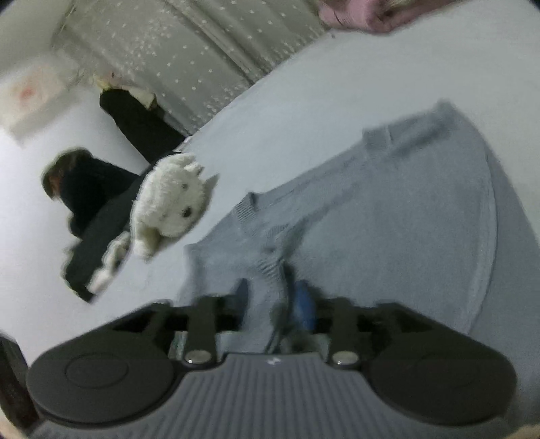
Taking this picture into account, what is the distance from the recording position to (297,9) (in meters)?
1.380

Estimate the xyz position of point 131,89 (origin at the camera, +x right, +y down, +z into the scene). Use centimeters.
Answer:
(-128.5, -121.7, 176.9)

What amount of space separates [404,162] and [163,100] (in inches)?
91.78

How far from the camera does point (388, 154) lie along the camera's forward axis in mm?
188

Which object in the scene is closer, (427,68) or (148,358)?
(148,358)

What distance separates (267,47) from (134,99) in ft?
4.043

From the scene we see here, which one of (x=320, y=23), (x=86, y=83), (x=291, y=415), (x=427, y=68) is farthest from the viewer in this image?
(x=86, y=83)

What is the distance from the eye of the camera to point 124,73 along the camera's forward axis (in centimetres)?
170.3

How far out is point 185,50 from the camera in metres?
1.609

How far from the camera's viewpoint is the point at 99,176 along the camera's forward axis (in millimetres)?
892

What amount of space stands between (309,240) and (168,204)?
286mm

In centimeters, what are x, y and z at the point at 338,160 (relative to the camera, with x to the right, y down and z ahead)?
(6.5, -6.1, 23.5)

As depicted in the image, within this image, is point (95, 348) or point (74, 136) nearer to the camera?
point (95, 348)

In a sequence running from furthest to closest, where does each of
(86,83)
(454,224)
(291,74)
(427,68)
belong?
(86,83)
(291,74)
(427,68)
(454,224)

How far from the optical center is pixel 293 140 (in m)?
0.340

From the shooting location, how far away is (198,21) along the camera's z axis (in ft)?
4.682

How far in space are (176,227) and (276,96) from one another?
430 mm

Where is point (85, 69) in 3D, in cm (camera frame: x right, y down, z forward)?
(-187.0, -153.3, 159.1)

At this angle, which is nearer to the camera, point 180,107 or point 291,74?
point 291,74

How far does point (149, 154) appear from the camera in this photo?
78.93 inches

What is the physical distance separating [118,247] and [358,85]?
74.3cm

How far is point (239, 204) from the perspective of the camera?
0.296 m

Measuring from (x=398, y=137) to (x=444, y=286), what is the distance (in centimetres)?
14.0
